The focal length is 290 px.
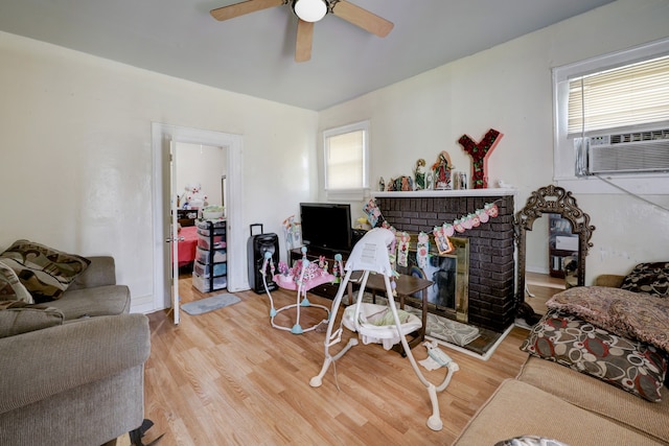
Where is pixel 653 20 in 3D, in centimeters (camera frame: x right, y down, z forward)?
(228, -145, 208)

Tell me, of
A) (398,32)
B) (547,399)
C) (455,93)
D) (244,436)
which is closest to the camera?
(547,399)

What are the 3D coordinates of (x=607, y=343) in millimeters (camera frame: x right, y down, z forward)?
(1407, 619, 1499)

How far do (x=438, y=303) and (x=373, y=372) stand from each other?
133cm

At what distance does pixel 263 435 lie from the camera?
5.30 feet

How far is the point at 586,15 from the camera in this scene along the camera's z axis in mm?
2322

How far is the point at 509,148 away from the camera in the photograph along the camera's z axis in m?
2.76

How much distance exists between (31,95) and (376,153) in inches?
139

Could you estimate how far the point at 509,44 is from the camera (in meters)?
2.72

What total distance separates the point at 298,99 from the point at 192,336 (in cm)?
332

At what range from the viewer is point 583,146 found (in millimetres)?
2391

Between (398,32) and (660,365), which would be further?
(398,32)

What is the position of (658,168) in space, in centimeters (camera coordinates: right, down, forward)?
(232, -39, 209)

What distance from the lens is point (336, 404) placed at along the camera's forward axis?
1.84 meters

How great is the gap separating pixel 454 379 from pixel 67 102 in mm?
4163

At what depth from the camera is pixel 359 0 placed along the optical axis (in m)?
2.12

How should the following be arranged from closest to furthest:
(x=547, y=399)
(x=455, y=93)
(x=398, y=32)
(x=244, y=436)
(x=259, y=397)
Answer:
1. (x=547, y=399)
2. (x=244, y=436)
3. (x=259, y=397)
4. (x=398, y=32)
5. (x=455, y=93)

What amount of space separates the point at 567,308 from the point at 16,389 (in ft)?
8.84

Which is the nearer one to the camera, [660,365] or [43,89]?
[660,365]

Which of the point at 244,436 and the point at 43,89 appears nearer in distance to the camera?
the point at 244,436

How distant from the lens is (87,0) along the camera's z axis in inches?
82.2

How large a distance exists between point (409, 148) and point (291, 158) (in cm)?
189

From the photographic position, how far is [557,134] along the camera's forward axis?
8.16 ft
